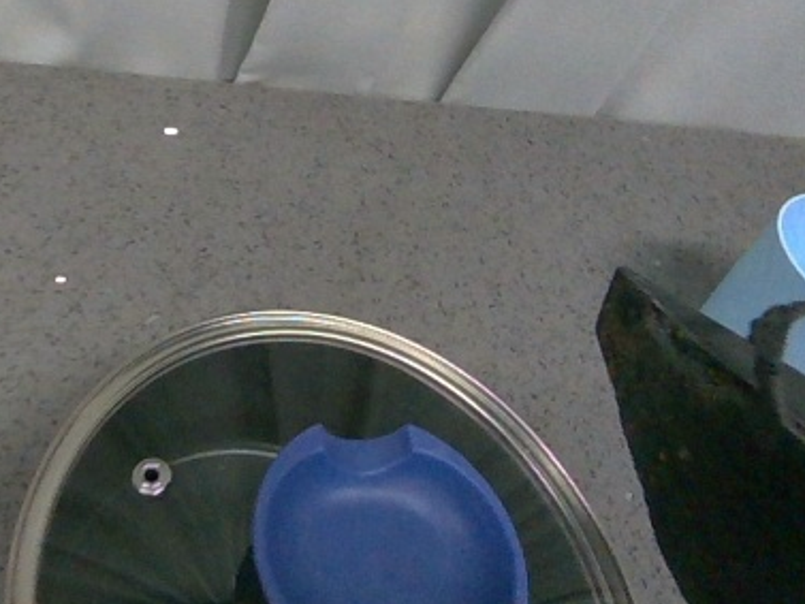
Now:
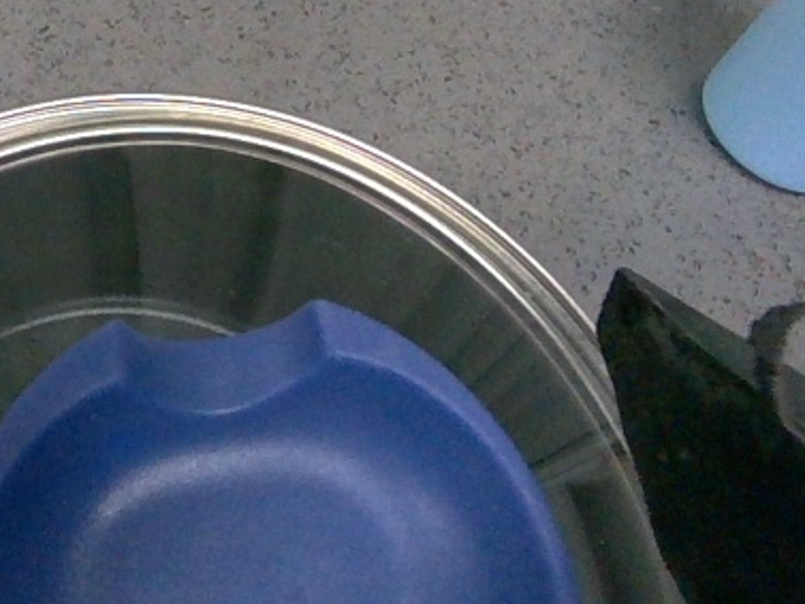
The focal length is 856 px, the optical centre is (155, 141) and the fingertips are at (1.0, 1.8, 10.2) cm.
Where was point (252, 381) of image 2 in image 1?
[378, 462]
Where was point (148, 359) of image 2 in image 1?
[331, 451]
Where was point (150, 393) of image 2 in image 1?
[333, 459]
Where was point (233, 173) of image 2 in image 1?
[341, 362]
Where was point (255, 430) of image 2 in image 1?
[379, 482]
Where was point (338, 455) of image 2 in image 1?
[419, 498]
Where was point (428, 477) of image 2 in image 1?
[460, 514]
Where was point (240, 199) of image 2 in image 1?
[344, 378]
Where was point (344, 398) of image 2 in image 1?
[421, 472]
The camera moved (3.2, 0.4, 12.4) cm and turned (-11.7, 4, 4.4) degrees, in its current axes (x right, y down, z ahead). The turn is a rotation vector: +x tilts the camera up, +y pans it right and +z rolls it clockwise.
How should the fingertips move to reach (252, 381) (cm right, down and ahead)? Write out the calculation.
In image 1: (378, 462)
Lens distortion: small
With the camera's turn undone = (378, 462) rotated by (11.7, -4, -4.4) degrees = (321, 257)
Parallax in y = 257 − 381 = -124 px
Pixels from centre = 257 − 141 = 116 px
Depth = (focal length × move down − pixels from centre × move ahead) ÷ parallax = (856 × 0.4 − 116 × 12.4) ÷ (-124) = (342.4 − 1438.4) ÷ (-124) = -1096 ÷ (-124) = 8.8 cm
Right of the camera = (x − centre x) × depth ÷ focal length = (252 − 155) × 8.8 ÷ 856 = 1.0 cm
Down from the camera = (y − centre y) × depth ÷ focal length = (381 − 141) × 8.8 ÷ 856 = 2.5 cm
Offset = (right, down, depth) − fingertips = (1.0, 2.5, 8.8) − (1.0, 1.8, 10.2) = (0.0, 0.7, -1.4) cm
Between the fingers? yes
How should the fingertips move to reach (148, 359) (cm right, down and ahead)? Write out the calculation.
In image 1: (331, 451)
Lens distortion: small
With the camera's turn undone = (331, 451) rotated by (11.7, -4, -4.4) degrees = (278, 251)
Parallax in x = 278 − 148 = 130 px
Pixels from centre = 278 − 155 = 123 px
Depth = (focal length × move right − pixels from centre × move ahead) ÷ parallax = (856 × 3.2 − 123 × 12.4) ÷ 130 = (2739.2 − 1525.2) ÷ 130 = 1214 ÷ 130 = 9.3 cm
Right of the camera = (x − centre x) × depth ÷ focal length = (148 − 155) × 9.3 ÷ 856 = -0.1 cm
Down from the camera = (y − centre y) × depth ÷ focal length = (359 − 141) × 9.3 ÷ 856 = 2.4 cm
Offset = (right, down, depth) − fingertips = (-0.1, 2.4, 9.3) − (1.0, 1.8, 10.2) = (-1.1, 0.6, -0.9) cm
Between the fingers? yes
